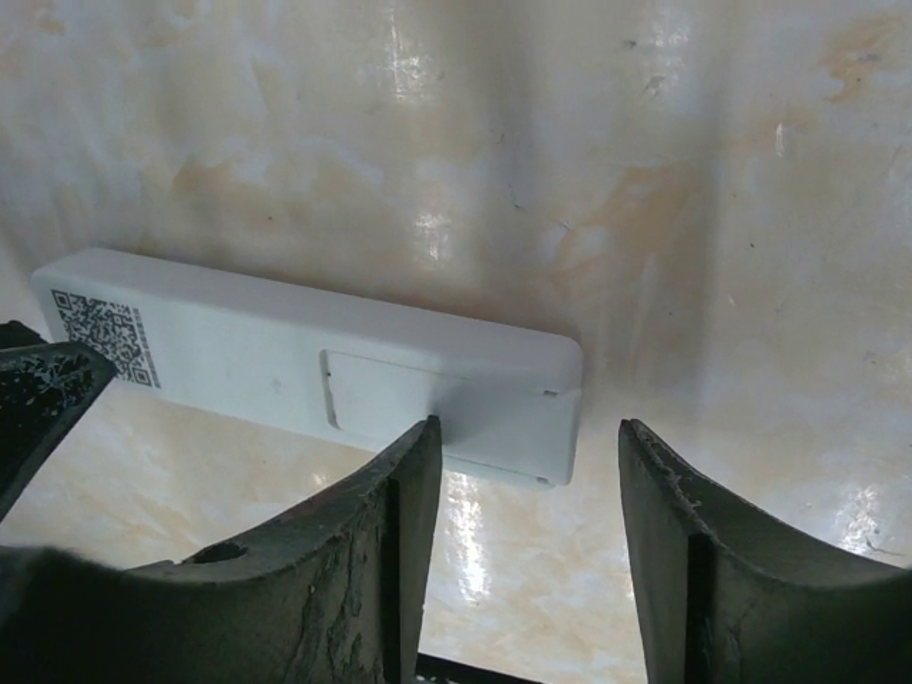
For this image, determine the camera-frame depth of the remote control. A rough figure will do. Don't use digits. Fifteen centimetres.
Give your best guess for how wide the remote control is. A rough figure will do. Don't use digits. Four centimetres.
